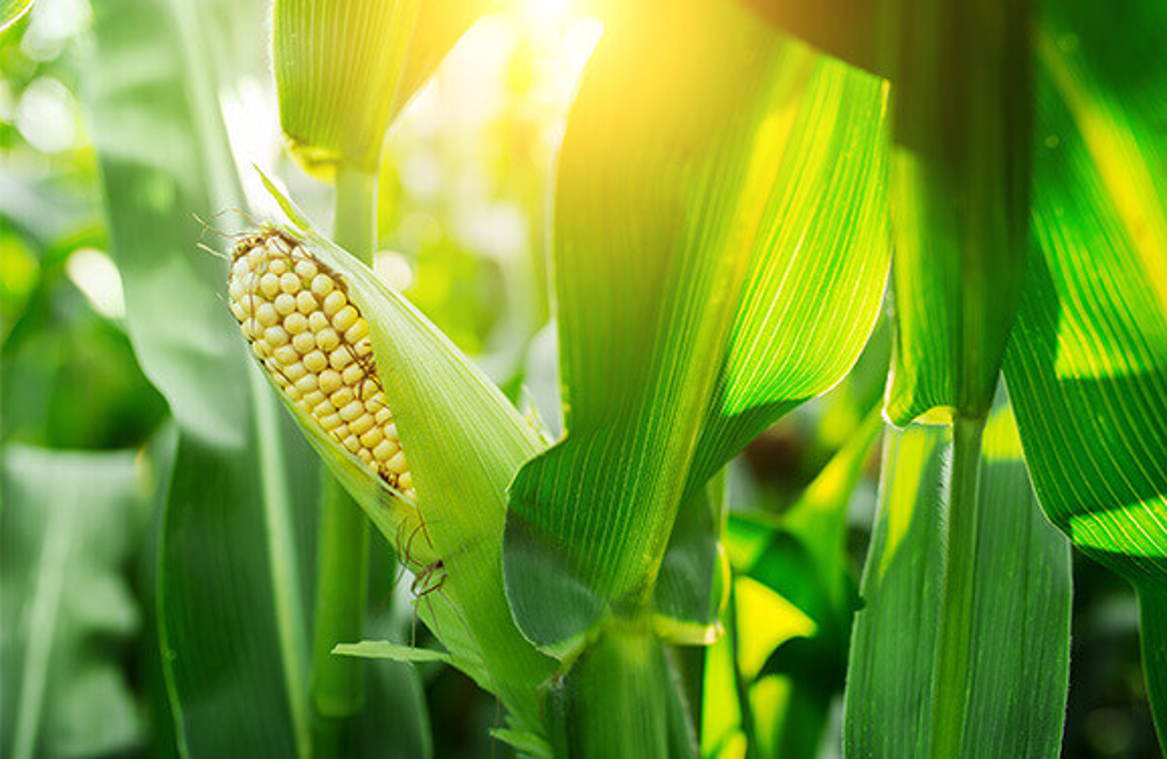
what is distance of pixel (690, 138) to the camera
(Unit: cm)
34.1

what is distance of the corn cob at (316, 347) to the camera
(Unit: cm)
41.4

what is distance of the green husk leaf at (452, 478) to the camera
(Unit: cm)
40.1

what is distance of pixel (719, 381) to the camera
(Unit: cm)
38.3

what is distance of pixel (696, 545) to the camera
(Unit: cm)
42.9

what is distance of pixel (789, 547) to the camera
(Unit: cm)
53.2

